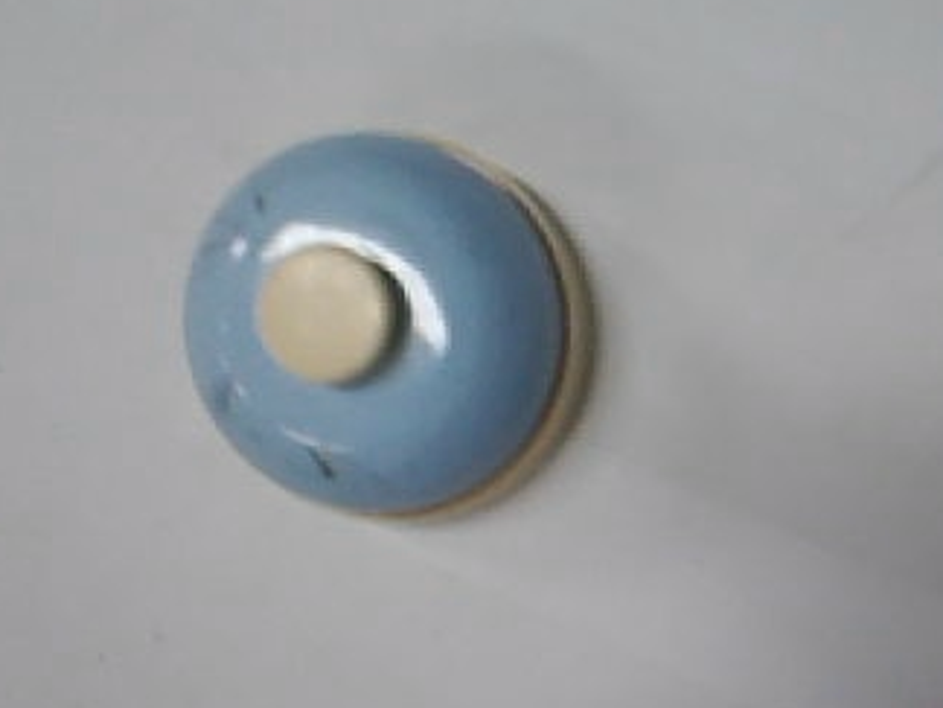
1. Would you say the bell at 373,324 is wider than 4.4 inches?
No
